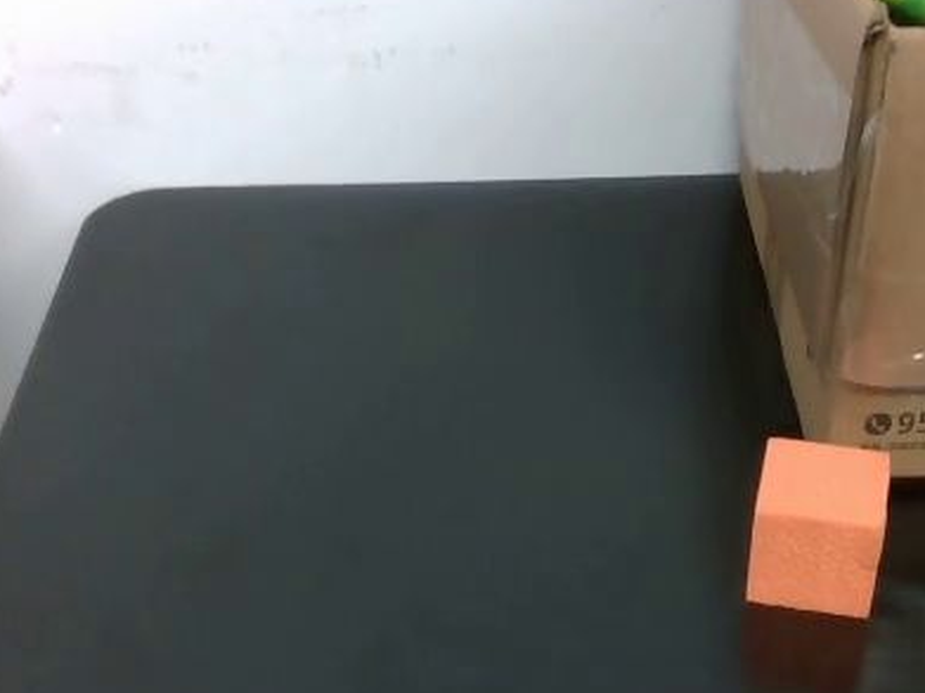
By my estimate, the orange foam cube is 415 mm from the camera.
From the image, the width of the orange foam cube is estimated at 36 mm.
Taking its longest dimension, the orange foam cube measures about 51 mm.
